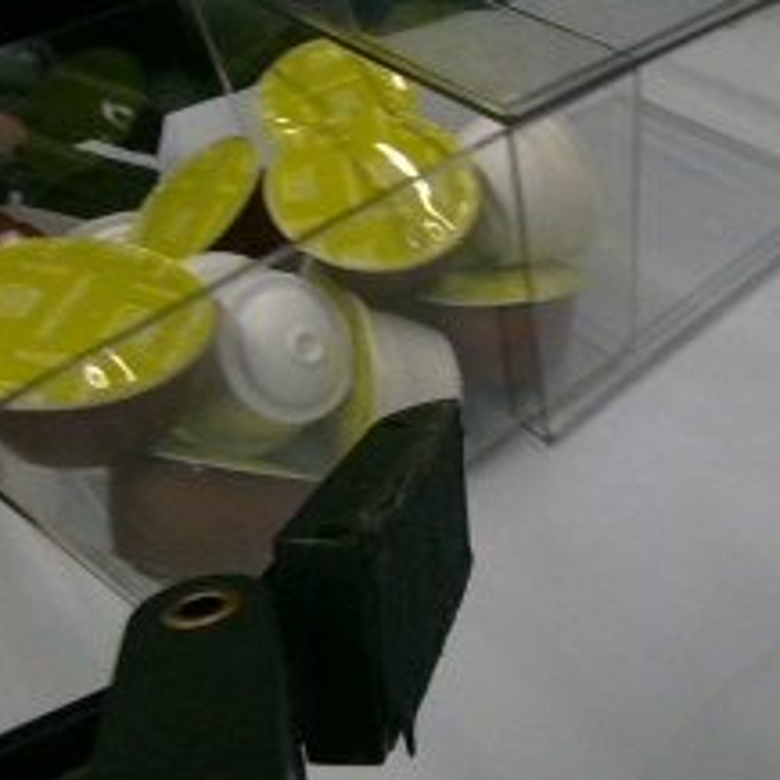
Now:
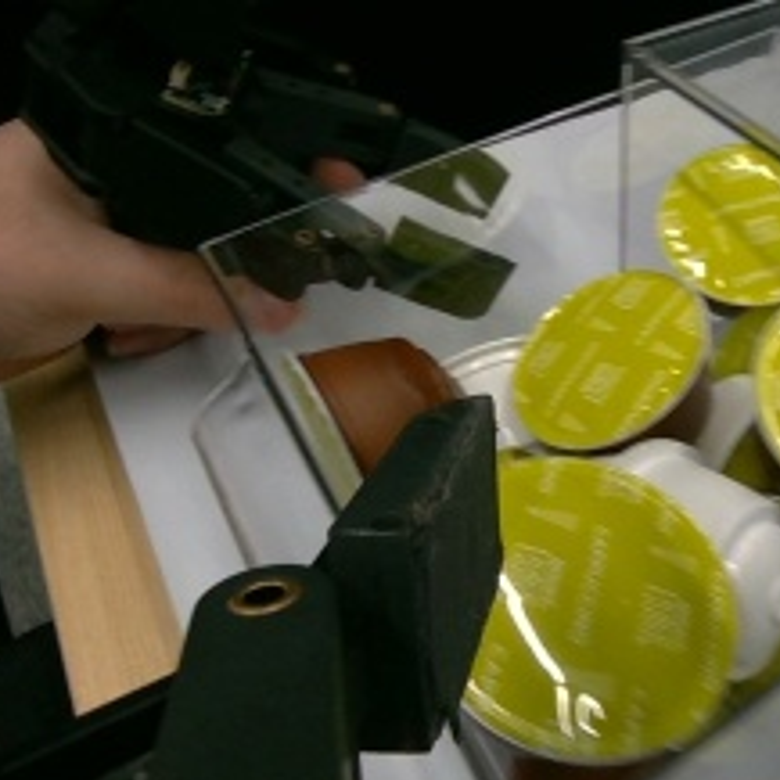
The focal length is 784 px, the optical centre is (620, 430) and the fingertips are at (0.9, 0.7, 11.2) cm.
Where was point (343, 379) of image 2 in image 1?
out of view
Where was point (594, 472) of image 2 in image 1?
[101, 246]
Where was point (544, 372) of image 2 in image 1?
[143, 231]
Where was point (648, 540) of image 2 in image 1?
[135, 280]
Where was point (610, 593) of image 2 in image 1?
[82, 308]
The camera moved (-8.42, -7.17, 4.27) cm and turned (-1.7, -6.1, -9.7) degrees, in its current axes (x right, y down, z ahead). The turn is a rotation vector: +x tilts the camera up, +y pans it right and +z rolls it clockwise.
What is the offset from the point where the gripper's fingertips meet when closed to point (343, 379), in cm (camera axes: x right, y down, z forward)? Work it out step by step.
Same point in image 1: out of view, so can't triangulate
Estimated depth ~ 17.3 cm
Right of the camera = (x - centre x) * depth / focal length = (343 - 620) * 17.3 / 784 = -6.1 cm
Down from the camera = (y - centre y) * depth / focal length = (379 - 430) * 17.3 / 784 = -1.1 cm
Offset = (right, down, depth) - fingertips = (-6.1, -1.1, 17.3) - (0.9, 0.7, 11.2) = (-7.0, -1.8, 6.1) cm
Would the fingertips close on that exact spot? no
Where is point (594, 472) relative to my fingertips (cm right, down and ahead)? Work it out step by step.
Same point in image 1: (101, 246)
Lens distortion: small
Corrected for the turn = (101, 246) rotated by (1.7, 6.1, 9.7) degrees = (247, 159)
Disparity in x = 247 - 594 = -347 px
Pixels from centre = 247 - 620 = -373 px
Depth = (focal length * move right - pixels from centre * move ahead) / disparity = (784 * (-8.42) - (-373) * 4.27) / (-347) = (-6601.28 - (-1592.71)) / (-347) = -5008.57 / (-347) = 14.4 cm
Right of the camera = (x - centre x) * depth / focal length = (594 - 620) * 14.4 / 784 = -0.5 cm
Down from the camera = (y - centre y) * depth / focal length = (472 - 430) * 14.4 / 784 = 0.8 cm
Offset = (right, down, depth) - fingertips = (-0.5, 0.8, 14.4) - (0.9, 0.7, 11.2) = (-1.4, 0.1, 3.2) cm
Would the fingertips close on that exact spot? no
